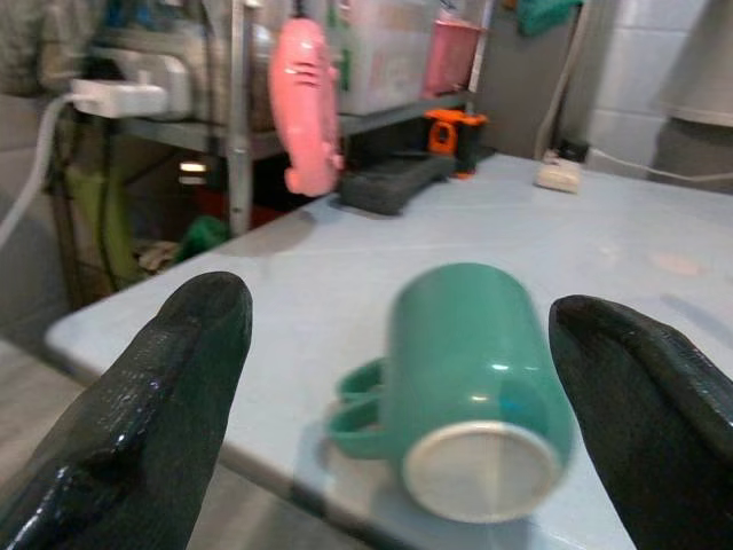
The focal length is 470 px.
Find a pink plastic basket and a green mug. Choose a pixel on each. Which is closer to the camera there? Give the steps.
Pink plastic basket: pixel (454, 37), depth ~ 80.3 cm
Green mug: pixel (464, 407), depth ~ 16.2 cm
Comparison: 16.2 < 80.3
Closer: green mug
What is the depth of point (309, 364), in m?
0.279
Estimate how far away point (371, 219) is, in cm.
50.2
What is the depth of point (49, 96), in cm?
45.6
